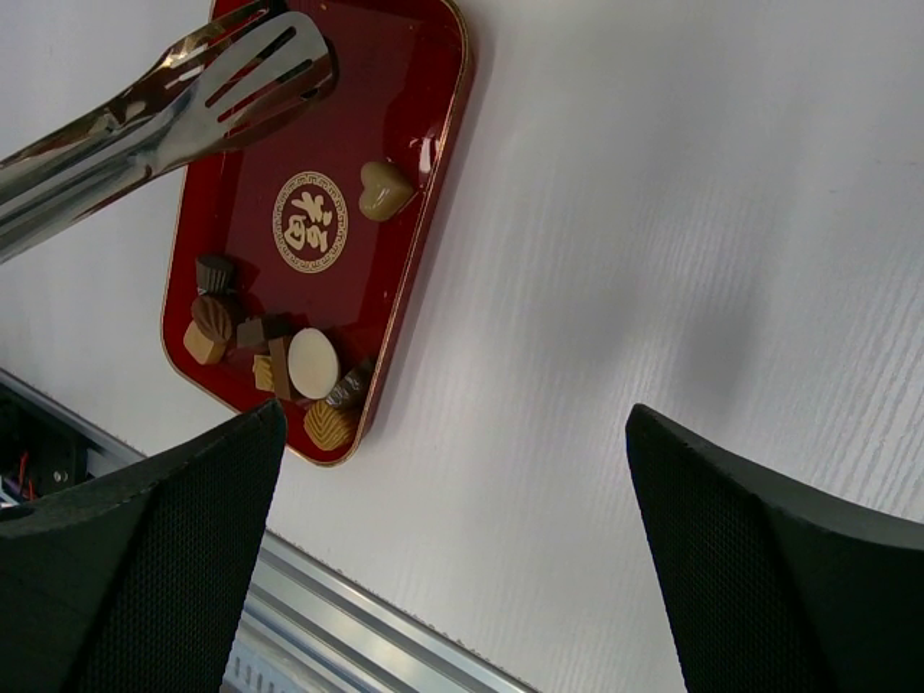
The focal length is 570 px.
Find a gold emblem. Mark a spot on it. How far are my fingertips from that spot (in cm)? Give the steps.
Where the fingertips would meet: pixel (453, 414), depth ≈ 14.9 cm
Gold emblem: pixel (309, 212), depth ≈ 31.3 cm
Forward = object depth − fingertip depth = 31.3 − 14.9 = 16.4 cm
Right of the fingertips ≈ -8.3 cm
Down from the fingertips ≈ -9.2 cm
Total distance = √(forward² + right² + down²) = √(16.4² + (-8.3)² + (-9.2)²) = 20.6 cm
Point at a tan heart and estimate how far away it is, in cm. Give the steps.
Pixel: (386, 188)
Edge pixels: (362, 170), (397, 211)
Apparent span = √((397 − 362)² + (211 − 170)²) = 54 px
Physical span ≈ 2.6 cm
Depth = focal length × physical span ÷ apparent span = 570 × 2.6 ÷ 54 = 27.4 cm
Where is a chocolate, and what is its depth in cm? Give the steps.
Pixel: (348, 396)
Edge pixels: (335, 408), (373, 370)
Apparent span = √((373 − 335)² + (408 − 370)²) = 54 px
Physical span ≈ 2.8 cm
Depth = focal length × physical span ÷ apparent span = 570 × 2.8 ÷ 54 = 29.6 cm
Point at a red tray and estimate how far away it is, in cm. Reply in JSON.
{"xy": [396, 104], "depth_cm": 27.8}
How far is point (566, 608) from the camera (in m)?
0.27
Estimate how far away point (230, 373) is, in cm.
35.4
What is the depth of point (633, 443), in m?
0.14
